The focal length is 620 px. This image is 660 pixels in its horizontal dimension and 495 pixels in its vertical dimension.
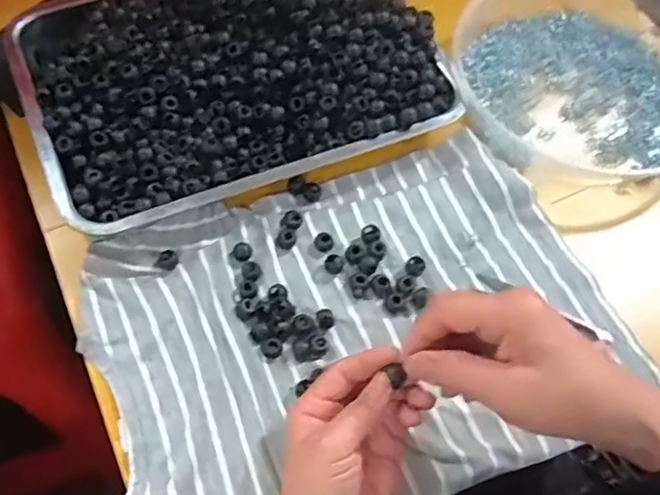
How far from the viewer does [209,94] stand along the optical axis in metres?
0.521

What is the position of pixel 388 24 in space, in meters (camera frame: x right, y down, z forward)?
(0.043, -0.183, 0.561)

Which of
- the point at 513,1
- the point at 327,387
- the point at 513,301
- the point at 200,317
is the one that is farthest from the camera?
the point at 513,1

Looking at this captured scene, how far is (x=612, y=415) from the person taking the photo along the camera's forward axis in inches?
12.84

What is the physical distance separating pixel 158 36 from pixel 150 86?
0.052 meters

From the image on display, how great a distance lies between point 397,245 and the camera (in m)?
0.508

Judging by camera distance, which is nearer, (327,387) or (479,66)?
(327,387)

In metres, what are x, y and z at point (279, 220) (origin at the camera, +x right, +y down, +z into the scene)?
(-0.044, -0.019, 0.501)

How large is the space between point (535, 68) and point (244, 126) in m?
0.267

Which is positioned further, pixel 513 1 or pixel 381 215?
pixel 513 1

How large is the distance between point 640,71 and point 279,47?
32.0 cm

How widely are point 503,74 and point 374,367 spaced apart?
1.054 feet

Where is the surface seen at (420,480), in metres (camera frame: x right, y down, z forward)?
(0.060, 0.162, 0.422)

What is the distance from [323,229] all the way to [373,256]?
0.156 feet

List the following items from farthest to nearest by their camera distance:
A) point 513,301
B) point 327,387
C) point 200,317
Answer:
1. point 200,317
2. point 327,387
3. point 513,301

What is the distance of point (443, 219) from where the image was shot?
525 mm

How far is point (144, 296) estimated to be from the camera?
18.11 inches

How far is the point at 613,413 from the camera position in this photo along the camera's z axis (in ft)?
1.070

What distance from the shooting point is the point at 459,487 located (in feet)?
1.400

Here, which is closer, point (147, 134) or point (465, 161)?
point (147, 134)

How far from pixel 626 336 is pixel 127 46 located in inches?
17.65

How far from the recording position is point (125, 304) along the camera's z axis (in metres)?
0.455

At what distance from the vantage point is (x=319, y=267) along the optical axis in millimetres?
490
